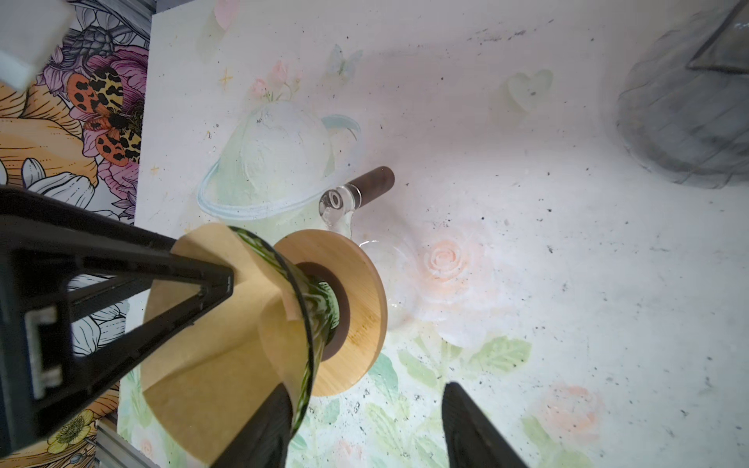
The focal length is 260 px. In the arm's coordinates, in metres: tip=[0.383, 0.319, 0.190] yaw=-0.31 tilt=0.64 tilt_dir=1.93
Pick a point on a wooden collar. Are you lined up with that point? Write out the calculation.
Wooden collar: at (360, 283)
Going straight down, the gripper lands at: (440, 306)
Error right in the picture ~ -0.027 m
Error up in the picture ~ 0.031 m
Picture right, in the arm's axes = (cos(yaw), sin(yaw)) = (cos(-0.31), sin(-0.31)) = (0.952, -0.305)
Picture up, in the arm's axes = (-sin(yaw), cos(yaw)) = (0.305, 0.952)
Move = error right * picture right + error up * picture up = -0.027 * (0.952, -0.305) + 0.031 * (0.305, 0.952) = (-0.016, 0.038) m
Goal = tip + move = (0.383, 0.319) + (-0.016, 0.038) = (0.367, 0.357) m
Length of the move = sqrt((-0.016)**2 + 0.038**2) = 0.041 m
Lined up (within 0.02 m)? 0.041 >= 0.02, so no
